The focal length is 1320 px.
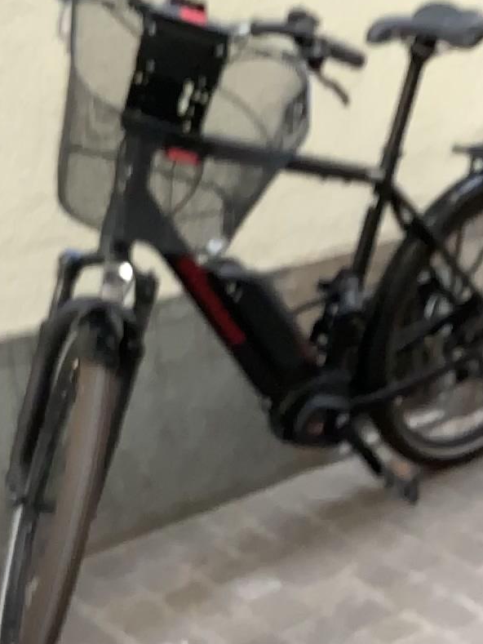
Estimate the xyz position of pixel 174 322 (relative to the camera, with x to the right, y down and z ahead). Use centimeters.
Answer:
(-14, 0, 275)

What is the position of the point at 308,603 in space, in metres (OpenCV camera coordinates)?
(0.13, 0.54, 2.52)

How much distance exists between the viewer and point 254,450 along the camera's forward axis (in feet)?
9.84

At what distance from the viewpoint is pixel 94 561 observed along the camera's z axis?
2.69m

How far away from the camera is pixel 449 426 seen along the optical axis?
315 cm

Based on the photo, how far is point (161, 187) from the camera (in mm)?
2020

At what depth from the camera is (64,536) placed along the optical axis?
2019 mm

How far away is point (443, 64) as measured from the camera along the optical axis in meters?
3.09

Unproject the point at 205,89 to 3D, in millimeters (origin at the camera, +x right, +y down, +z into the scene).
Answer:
(-52, -342, 2037)

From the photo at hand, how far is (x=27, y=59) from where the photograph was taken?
8.27 ft

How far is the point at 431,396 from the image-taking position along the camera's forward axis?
298cm

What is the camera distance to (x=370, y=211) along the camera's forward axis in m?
2.59
